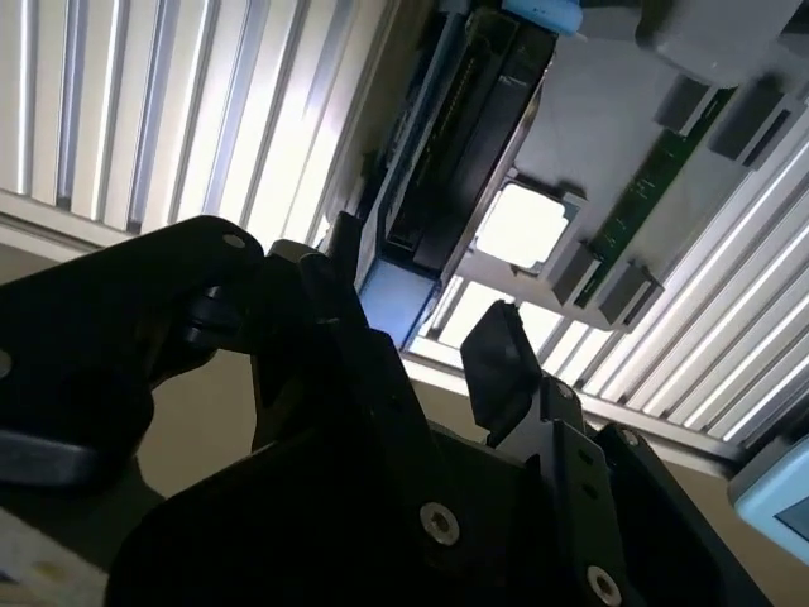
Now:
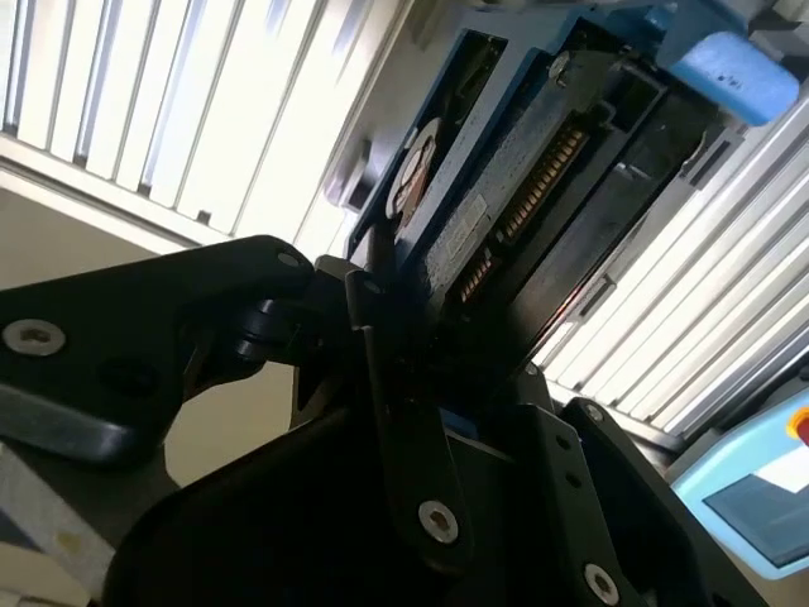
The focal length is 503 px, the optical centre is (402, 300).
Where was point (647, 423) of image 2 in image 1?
[703, 432]
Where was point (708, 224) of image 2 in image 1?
[763, 212]
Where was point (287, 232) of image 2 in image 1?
hidden
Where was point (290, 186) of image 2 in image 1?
[288, 210]
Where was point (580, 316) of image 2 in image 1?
[624, 325]
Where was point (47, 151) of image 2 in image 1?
[27, 196]
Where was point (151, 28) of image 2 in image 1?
[120, 52]
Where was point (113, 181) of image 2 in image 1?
[100, 222]
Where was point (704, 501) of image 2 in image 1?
[776, 516]
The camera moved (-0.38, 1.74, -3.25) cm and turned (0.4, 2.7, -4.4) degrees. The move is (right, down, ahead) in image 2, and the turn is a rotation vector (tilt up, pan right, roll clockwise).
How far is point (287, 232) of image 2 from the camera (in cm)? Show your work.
In image 1: hidden, so can't triangulate
Depth ≈ 34.0 cm
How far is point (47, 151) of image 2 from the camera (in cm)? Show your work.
In image 1: (27, 196)
Lens distortion: small
Without the rotation = (27, 196) rotated by (-0.4, -2.7, 4.4) degrees = (-1, 165)
Parallax in x = -1 − 47 = -48 px
Pixels from centre = -1 − 402 = -403 px
Depth = (focal length × move right − pixels from centre × move ahead) / parallax = (503 × (-0.38) − (-403) × (-3.25)) / (-48) = (-191.14 − 1309.75) / (-48) = -1500.89 / (-48) = 31.3 cm
